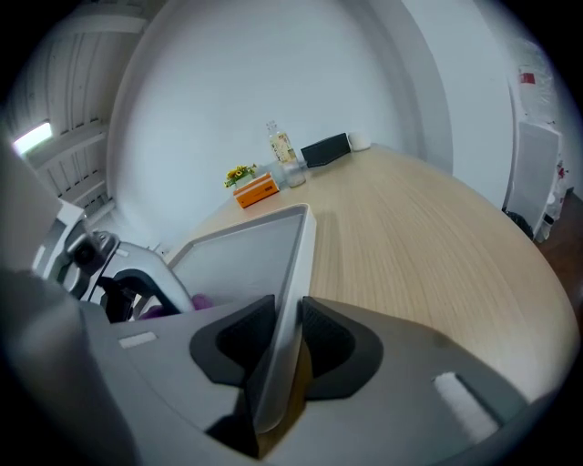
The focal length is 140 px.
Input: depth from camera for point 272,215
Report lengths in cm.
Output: 25 centimetres
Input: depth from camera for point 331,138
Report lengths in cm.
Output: 54 centimetres
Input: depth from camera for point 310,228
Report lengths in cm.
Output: 17 centimetres
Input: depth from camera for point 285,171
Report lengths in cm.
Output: 42 centimetres
